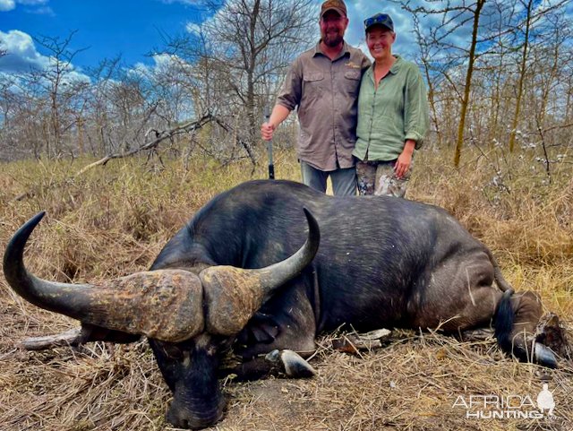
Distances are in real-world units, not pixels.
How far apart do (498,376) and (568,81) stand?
755 centimetres

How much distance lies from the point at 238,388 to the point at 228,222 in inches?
38.4

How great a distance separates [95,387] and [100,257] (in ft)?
6.31

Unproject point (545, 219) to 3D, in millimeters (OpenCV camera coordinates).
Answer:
(2598, 45, 4336)

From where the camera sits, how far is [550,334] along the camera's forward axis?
2.53 metres

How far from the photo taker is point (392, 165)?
13.5 ft

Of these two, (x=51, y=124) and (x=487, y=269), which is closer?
(x=487, y=269)

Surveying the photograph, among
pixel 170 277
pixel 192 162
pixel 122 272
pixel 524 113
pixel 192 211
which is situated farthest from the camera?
pixel 524 113

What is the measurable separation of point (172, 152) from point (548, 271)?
18.8 feet

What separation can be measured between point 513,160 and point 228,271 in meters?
5.66

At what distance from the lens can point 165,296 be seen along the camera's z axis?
1.89m

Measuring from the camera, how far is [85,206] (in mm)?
4645

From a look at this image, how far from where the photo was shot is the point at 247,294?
209cm

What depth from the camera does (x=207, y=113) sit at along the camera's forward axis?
23.4 feet

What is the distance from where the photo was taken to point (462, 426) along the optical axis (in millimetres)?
1985

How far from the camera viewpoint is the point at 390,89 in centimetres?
399

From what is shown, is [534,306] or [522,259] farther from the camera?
[522,259]

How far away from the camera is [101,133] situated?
9.70 metres

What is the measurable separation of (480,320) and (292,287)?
4.13 feet

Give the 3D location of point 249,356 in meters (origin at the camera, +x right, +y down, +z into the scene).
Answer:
(-0.21, 0.79, 2.43)

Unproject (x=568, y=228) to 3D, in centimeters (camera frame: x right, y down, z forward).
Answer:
(273, 12, 418)

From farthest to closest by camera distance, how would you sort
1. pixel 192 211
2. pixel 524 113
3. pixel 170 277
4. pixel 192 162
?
pixel 524 113, pixel 192 162, pixel 192 211, pixel 170 277

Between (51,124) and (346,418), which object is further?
(51,124)
